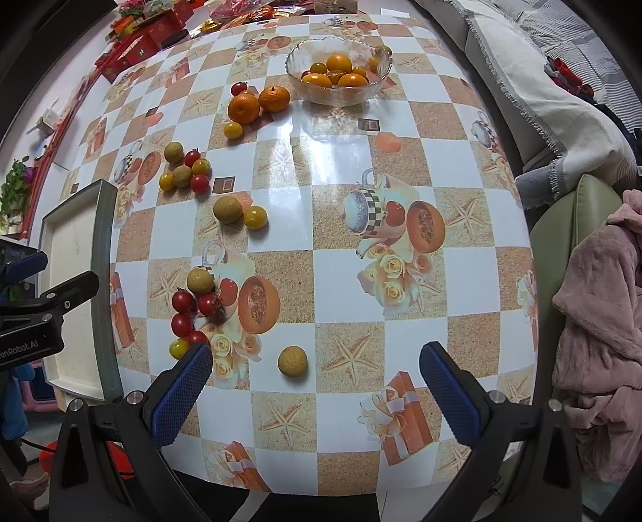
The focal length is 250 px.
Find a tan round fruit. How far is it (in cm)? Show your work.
Location: (228, 209)
Opposite edges: (215, 217), (239, 201)
Apparent size = √((239 − 215)² + (217 − 201)²) = 29 px
Physical size ≈ 2.7 cm
Depth = focal length × physical size ÷ apparent size = 250 × 2.7 ÷ 29 = 23.3 cm
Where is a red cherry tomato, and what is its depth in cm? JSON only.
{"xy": [181, 323], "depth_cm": 20.9}
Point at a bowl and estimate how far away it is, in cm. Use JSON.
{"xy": [324, 96], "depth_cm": 21.7}
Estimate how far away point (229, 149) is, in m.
0.25
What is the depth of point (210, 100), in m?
0.27
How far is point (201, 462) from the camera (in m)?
0.20
